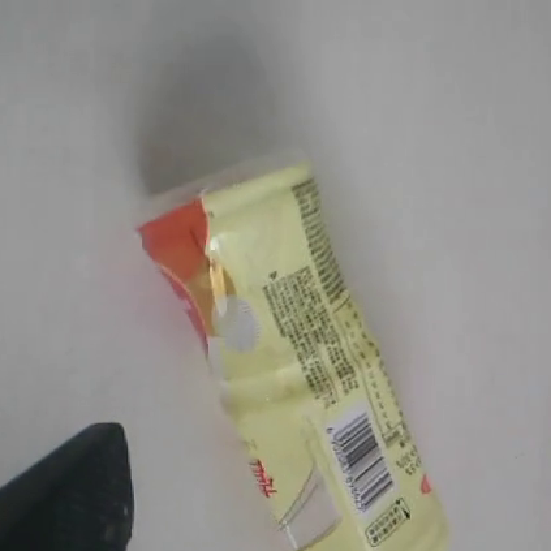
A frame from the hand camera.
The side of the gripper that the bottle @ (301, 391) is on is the left.
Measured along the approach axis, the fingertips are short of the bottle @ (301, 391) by 8.8 cm.
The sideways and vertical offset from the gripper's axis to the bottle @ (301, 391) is 1.3 cm left and 3.4 cm down.
